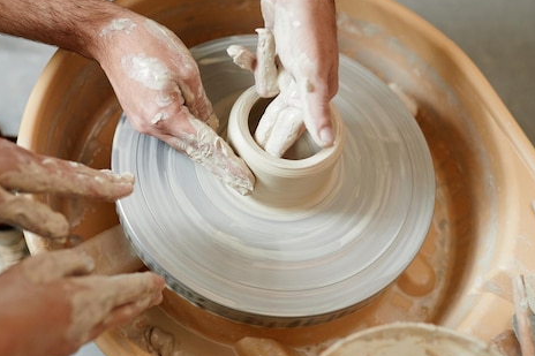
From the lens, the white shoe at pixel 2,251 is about 128 centimetres away.
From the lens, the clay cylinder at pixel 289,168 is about 94 centimetres away.
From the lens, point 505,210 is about 103 centimetres away.
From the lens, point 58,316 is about 74 centimetres away.
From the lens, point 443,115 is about 115 centimetres away.
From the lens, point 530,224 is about 101 centimetres away.
